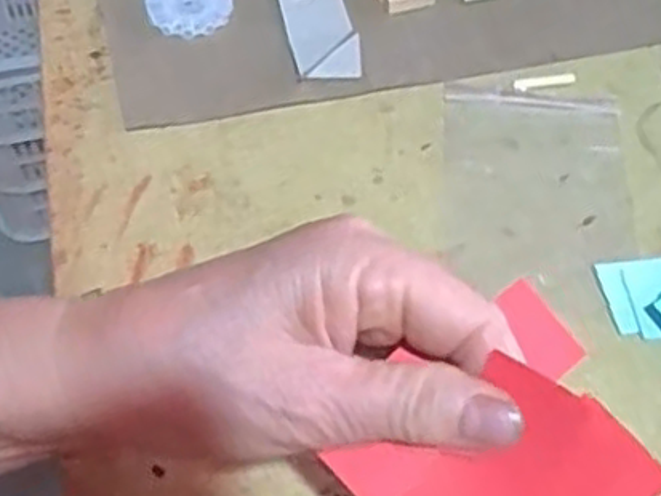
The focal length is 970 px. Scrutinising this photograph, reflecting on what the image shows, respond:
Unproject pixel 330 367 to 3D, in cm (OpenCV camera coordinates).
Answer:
(0.0, 3.1, 25.4)

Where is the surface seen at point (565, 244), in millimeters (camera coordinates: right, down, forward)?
(97, -2, 395)

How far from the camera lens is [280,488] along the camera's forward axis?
333mm

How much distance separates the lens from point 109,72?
435mm

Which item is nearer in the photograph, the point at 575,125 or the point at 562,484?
the point at 562,484

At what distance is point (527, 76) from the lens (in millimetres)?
445

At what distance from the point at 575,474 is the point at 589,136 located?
0.712 ft

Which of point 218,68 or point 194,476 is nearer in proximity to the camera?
point 194,476

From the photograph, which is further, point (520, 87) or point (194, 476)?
point (520, 87)

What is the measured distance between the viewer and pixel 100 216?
0.387 metres

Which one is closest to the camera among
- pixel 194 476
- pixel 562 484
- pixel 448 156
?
pixel 562 484

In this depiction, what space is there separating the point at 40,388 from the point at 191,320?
0.142ft

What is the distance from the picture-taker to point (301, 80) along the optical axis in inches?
17.01

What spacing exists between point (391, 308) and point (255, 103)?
7.75 inches

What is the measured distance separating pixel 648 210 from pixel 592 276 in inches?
1.83

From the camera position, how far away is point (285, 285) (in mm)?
254

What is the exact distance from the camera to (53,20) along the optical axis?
17.71 inches

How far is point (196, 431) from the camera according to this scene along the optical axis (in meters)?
0.251

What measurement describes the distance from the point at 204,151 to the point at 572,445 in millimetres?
222

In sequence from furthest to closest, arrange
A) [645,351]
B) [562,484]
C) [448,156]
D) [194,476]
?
1. [448,156]
2. [645,351]
3. [194,476]
4. [562,484]

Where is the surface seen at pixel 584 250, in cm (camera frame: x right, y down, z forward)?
(10.4, 0.1, 39.3)

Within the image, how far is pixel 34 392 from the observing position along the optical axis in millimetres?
258

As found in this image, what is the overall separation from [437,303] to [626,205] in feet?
0.600
